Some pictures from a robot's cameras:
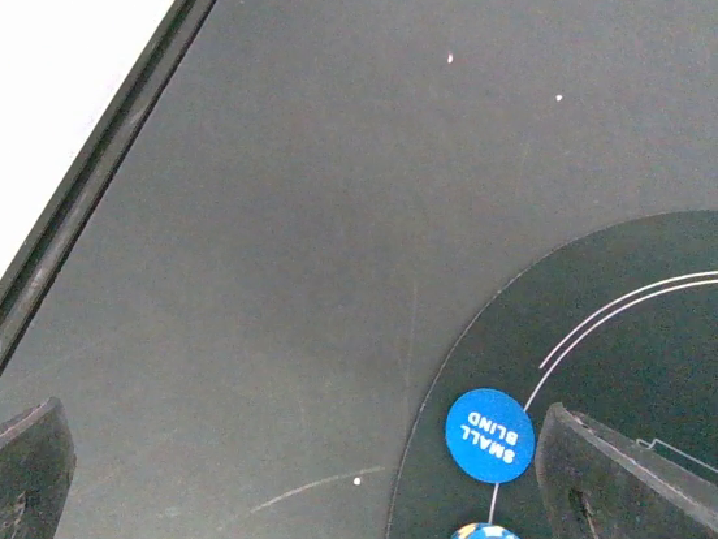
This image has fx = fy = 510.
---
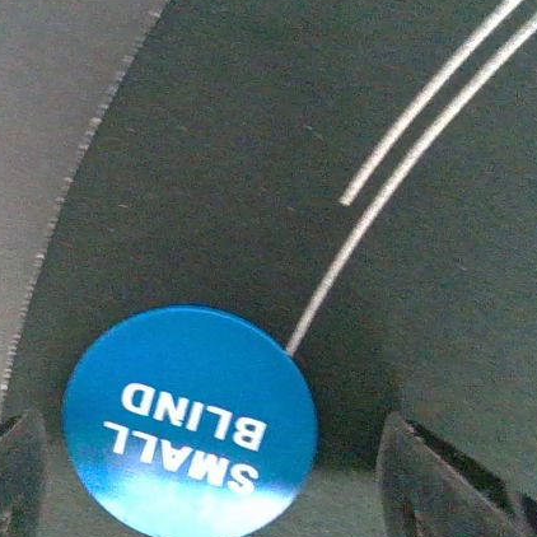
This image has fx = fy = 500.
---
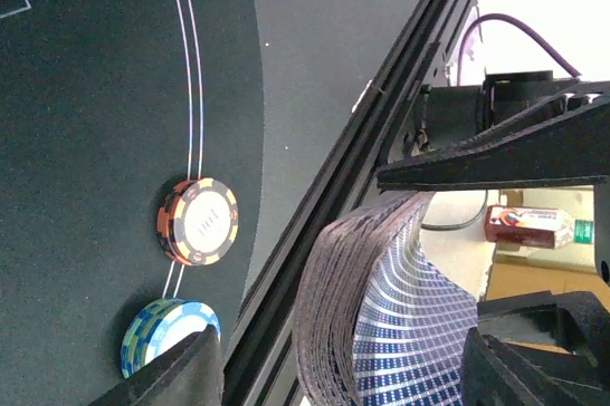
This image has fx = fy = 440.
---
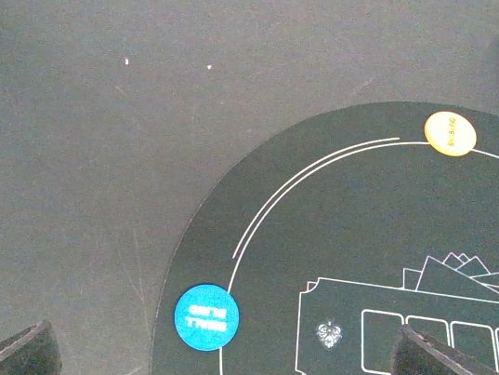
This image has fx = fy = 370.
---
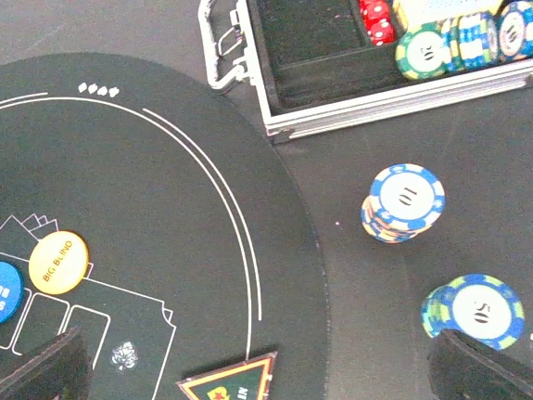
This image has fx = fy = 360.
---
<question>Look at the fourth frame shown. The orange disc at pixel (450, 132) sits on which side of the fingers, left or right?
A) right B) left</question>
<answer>A</answer>
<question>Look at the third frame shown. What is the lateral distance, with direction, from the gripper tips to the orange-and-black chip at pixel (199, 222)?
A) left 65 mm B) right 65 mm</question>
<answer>A</answer>
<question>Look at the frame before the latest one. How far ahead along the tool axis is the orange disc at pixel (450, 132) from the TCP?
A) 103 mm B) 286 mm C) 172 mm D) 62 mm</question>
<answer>B</answer>
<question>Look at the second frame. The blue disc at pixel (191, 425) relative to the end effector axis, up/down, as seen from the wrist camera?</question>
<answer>Up 4 mm</answer>
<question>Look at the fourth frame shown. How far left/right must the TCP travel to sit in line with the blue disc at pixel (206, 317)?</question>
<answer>Left 16 mm</answer>
